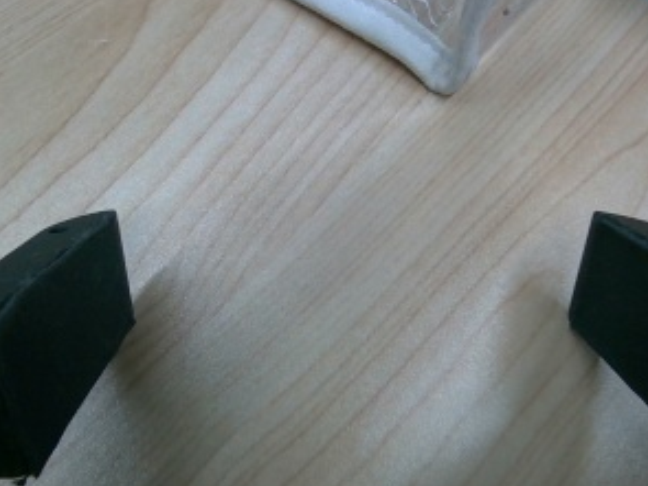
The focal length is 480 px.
**does the camera sit more than 17 centimeters from the spot at (x=367, y=49)**
No.

**Which sits further from the lens, the spot at (x=141, y=49) or the spot at (x=56, y=418)?**
spot at (x=141, y=49)

**Taking depth into account, what's the distance between the spot at (x=367, y=49) and the spot at (x=56, y=418), in cm? Leave out the unit.**
10.8

**Please determine how far apart the spot at (x=69, y=379) and the spot at (x=108, y=234) are. Give it in cm. Leave out the unit.**
2.4

